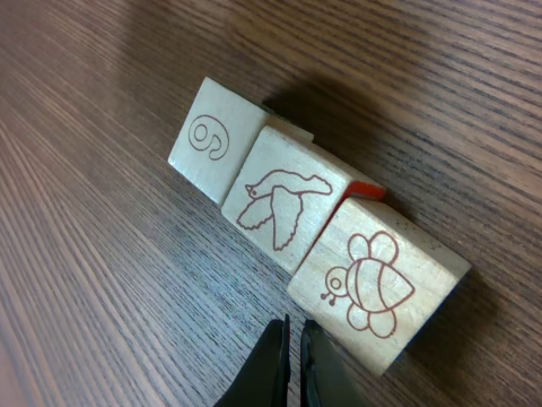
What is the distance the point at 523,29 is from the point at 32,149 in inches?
10.12

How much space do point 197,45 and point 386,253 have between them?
0.125 m

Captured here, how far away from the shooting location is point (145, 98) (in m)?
0.175

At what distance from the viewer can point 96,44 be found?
0.200m

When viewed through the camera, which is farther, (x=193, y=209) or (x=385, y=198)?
(x=193, y=209)

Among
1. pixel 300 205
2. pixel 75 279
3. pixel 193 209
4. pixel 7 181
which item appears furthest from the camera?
pixel 7 181

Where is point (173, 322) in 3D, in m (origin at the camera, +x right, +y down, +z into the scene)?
(-0.041, 0.050, 0.157)

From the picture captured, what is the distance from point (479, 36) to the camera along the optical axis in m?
0.096

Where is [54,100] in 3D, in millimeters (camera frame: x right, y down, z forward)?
(-126, -61, 222)

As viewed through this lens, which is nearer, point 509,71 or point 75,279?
point 509,71

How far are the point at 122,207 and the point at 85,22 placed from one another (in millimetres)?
111

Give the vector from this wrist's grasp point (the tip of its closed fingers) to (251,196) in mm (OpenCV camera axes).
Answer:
(-11, -37, 5)

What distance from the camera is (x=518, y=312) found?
0.088m

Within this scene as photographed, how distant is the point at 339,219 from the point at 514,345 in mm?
56

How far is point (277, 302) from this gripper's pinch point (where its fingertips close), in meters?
0.034

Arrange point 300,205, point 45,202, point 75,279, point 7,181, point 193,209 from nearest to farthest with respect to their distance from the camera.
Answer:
1. point 300,205
2. point 193,209
3. point 75,279
4. point 45,202
5. point 7,181

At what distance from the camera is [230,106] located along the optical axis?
0.105m

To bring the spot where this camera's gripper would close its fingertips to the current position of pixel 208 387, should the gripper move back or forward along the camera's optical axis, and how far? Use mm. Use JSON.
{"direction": "forward", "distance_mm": 50}

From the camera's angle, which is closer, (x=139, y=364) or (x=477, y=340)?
(x=477, y=340)

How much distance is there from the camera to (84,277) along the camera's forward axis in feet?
0.642

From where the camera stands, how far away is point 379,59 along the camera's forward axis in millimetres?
112

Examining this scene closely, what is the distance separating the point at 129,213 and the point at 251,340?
0.086 m

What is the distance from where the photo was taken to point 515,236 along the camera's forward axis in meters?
0.090

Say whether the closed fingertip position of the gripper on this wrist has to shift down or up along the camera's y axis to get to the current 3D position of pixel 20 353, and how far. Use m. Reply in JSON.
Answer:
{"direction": "down", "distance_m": 0.056}

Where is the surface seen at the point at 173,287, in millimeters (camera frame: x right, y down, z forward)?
(-41, 36, 158)

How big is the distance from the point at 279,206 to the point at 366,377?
2.38 inches

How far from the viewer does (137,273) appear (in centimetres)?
17.2
